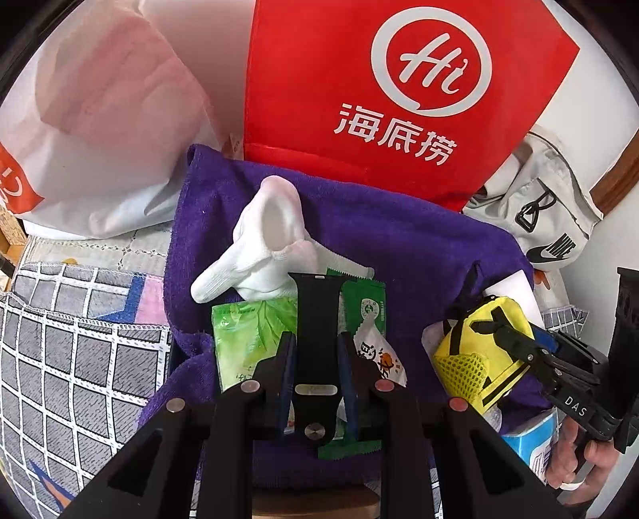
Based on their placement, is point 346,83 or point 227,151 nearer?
point 346,83

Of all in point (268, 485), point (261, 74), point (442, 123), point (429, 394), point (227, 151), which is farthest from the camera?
point (227, 151)

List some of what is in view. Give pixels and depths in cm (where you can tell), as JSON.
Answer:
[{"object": "green leaf-printed packet", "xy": [251, 339], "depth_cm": 12.0}, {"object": "white sock", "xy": [263, 247], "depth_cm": 10.9}, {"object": "grid-patterned cloth", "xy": [80, 359]}, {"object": "white plastic bag", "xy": [100, 119]}, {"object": "purple towel", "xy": [399, 247], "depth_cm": 21.2}, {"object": "green snack sachet", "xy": [367, 311], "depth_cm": 16.6}]

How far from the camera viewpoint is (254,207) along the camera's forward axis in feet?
0.375

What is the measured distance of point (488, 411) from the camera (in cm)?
13.6

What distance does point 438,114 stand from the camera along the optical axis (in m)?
0.128

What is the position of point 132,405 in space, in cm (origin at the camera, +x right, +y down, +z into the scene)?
(-12.1, 8.5, 11.1)

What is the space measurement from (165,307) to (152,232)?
9.5 cm

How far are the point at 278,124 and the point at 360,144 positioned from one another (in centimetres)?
6.2

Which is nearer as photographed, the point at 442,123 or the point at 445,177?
the point at 442,123

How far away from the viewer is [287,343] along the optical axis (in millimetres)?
106

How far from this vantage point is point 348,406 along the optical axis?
3.04 inches

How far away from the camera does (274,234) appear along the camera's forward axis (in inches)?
4.62

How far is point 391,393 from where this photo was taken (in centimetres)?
7.3

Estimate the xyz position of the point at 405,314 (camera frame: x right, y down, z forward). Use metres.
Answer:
(0.071, 0.030, 0.185)

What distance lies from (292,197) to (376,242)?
3.64 inches

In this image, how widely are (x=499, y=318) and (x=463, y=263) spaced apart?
0.081 meters

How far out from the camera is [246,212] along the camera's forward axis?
113mm
